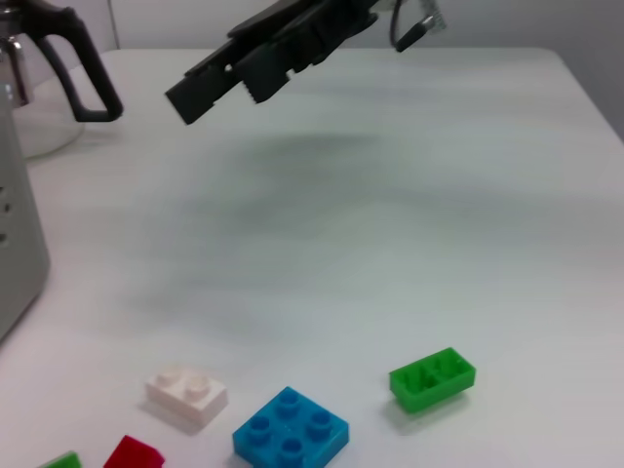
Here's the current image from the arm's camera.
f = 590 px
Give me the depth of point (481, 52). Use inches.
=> about 28.0 in
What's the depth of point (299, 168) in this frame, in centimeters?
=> about 44.8 cm
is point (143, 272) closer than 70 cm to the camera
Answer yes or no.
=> yes
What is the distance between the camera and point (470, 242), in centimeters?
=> about 34.7 cm
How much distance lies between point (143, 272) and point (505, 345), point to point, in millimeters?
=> about 195 mm
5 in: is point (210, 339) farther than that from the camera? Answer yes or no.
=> yes
